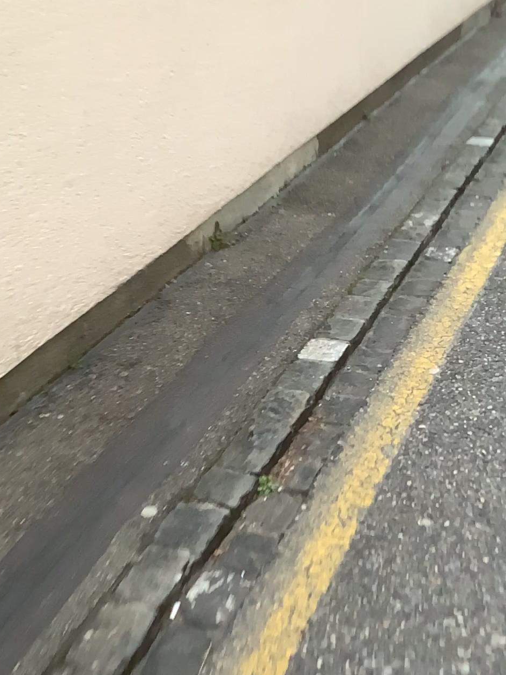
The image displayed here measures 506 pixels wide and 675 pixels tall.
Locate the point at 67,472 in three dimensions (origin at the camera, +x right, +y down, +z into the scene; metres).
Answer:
(-0.46, 0.33, 2.07)

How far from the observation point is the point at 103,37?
2.53m

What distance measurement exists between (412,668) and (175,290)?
1.76m

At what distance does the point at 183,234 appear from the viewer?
314 centimetres

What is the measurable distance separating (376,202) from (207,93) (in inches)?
35.7

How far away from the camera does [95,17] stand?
2479mm

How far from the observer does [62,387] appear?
244cm

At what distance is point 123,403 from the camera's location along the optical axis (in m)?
2.35

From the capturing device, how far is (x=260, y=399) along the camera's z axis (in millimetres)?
2338

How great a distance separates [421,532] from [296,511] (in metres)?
0.29

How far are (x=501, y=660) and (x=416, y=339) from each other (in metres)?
1.27

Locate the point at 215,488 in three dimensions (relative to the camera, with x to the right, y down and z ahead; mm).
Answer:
(-88, 357, 2006)

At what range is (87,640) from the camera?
160 centimetres

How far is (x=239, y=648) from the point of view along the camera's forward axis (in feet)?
5.20

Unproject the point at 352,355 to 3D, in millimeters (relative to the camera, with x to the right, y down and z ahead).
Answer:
(299, 54, 2586)

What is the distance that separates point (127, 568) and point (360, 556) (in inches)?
19.5

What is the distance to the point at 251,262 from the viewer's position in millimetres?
3172

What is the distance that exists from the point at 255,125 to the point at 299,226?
49 centimetres
